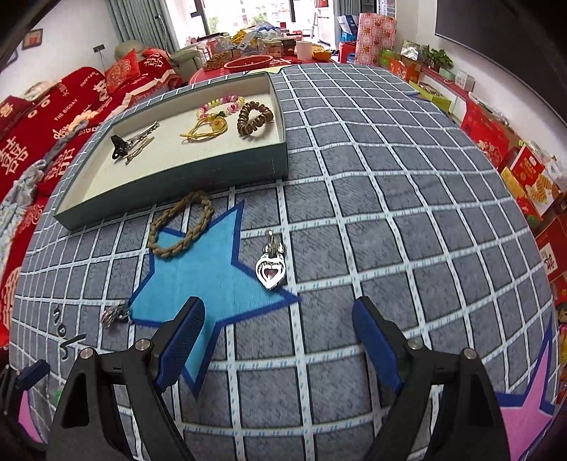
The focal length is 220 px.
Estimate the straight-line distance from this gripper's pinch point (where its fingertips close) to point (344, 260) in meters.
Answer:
0.049

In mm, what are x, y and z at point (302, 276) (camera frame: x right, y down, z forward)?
(15, 21, 133)

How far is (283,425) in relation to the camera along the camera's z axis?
0.088m

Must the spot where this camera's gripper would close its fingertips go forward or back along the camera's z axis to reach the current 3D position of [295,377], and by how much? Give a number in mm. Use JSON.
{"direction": "back", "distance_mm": 26}

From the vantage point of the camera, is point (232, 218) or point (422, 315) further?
point (232, 218)

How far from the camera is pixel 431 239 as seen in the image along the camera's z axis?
0.436ft

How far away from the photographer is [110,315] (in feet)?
0.389

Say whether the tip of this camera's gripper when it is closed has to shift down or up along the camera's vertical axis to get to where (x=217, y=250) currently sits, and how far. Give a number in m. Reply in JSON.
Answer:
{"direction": "up", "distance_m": 0.031}

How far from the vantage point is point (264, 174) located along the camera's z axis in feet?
0.548

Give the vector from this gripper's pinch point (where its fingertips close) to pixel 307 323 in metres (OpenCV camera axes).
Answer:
(0.016, 0.010, -0.011)

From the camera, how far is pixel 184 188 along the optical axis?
0.551 feet

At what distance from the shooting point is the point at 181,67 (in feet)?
5.177

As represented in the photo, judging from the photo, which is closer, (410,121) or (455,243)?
(455,243)

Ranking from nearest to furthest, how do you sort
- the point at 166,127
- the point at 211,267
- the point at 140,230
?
1. the point at 211,267
2. the point at 140,230
3. the point at 166,127

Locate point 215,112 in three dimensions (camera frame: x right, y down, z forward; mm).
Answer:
(-87, -180, 256)

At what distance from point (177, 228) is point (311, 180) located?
0.115 meters

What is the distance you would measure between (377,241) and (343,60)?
112.18 inches

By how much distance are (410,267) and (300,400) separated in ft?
0.349

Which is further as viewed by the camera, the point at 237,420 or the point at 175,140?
the point at 175,140

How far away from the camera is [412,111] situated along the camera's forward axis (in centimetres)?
22.9

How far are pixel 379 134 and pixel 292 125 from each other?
97 millimetres

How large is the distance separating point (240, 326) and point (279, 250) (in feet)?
0.176

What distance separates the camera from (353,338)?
0.110 meters

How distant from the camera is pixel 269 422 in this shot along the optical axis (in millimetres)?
90

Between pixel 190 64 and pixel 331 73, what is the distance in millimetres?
2280

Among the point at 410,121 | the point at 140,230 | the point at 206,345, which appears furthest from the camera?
the point at 410,121

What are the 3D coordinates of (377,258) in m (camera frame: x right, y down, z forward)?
(0.065, 0.011, 0.131)
